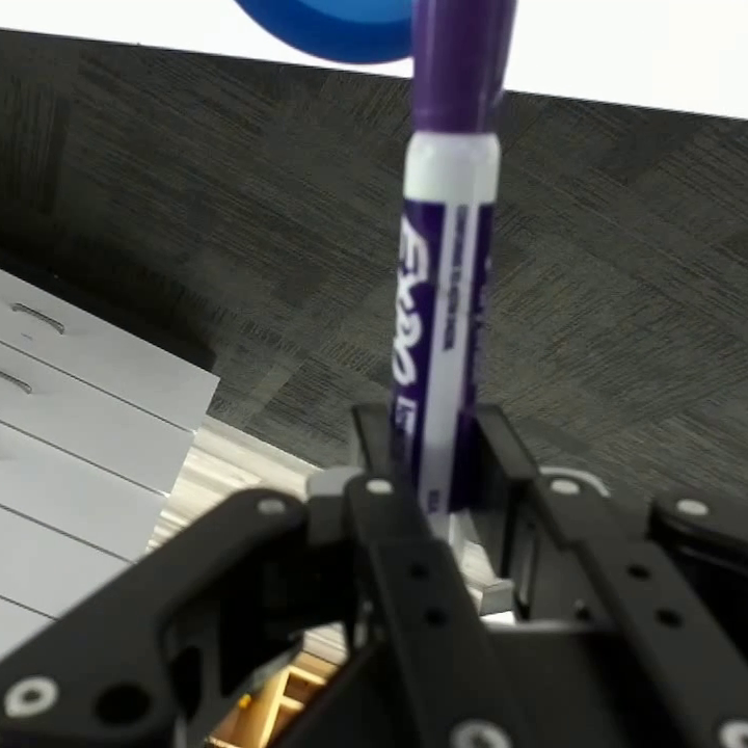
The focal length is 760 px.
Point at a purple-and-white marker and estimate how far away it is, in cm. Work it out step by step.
Location: (441, 315)
Edge pixels: (399, 265), (486, 273)
Size in pixels = sqrt((486 - 399)^2 + (273 - 265)^2) = 87 px
Physical size: about 1.6 cm
Distance from the camera = focal length * physical size / size in pixels = 760 * 1.6 / 87 = 14.0 cm
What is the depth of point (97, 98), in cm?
121.0
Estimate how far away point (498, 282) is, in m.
1.241
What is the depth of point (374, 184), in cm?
116.3
